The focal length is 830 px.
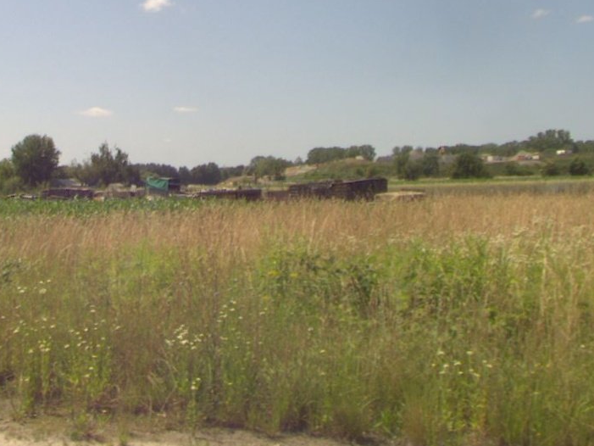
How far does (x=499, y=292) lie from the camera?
714cm

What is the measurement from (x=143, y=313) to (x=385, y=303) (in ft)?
6.02

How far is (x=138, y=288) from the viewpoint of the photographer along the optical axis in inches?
294

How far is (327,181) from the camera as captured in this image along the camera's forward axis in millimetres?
59347

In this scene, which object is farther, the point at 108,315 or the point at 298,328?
the point at 298,328

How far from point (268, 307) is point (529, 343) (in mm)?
2025

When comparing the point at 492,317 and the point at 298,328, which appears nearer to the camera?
the point at 492,317

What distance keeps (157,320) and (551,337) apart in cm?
263

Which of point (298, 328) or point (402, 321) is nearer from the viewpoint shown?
point (402, 321)

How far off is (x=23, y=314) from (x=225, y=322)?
1.79 m

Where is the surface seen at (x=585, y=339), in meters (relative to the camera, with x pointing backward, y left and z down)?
(-5.88, -1.76, 0.69)

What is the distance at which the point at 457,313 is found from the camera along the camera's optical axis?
643 cm

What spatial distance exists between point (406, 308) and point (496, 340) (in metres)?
0.82

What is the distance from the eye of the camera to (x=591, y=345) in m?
5.76

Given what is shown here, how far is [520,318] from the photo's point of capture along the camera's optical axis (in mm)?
6387

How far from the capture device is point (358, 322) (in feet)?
22.3

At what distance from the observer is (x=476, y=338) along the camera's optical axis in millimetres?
6468

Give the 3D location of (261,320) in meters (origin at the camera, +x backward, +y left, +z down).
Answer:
(-6.25, 0.27, 0.69)

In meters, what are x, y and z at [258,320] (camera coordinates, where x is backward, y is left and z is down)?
(-6.78, 0.31, 0.75)

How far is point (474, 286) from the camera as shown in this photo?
7.31m

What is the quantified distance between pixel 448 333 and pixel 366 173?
58.2 m
